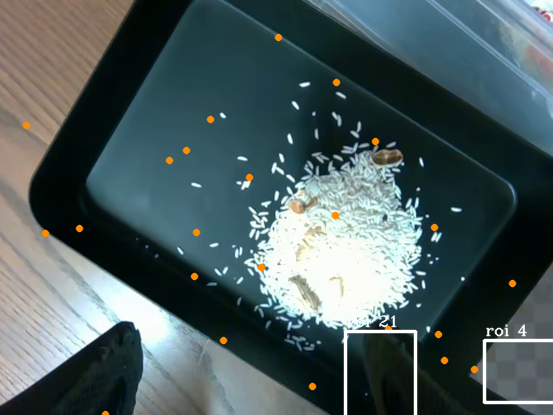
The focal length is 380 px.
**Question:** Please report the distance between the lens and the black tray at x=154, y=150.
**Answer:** around 24.4 cm

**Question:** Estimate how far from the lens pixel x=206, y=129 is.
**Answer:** around 24.3 cm

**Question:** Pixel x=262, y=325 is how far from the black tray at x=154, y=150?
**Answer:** around 13.8 cm

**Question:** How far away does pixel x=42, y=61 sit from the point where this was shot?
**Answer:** around 24.1 cm

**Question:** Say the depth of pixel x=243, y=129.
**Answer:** around 24.3 cm

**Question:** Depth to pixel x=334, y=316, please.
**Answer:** around 25.2 cm

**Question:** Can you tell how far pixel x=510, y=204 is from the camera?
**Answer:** around 25.1 cm

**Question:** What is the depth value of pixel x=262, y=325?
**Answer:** around 25.2 cm

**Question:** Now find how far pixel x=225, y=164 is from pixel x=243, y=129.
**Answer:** around 2.5 cm

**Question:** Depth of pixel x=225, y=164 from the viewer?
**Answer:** around 24.5 cm

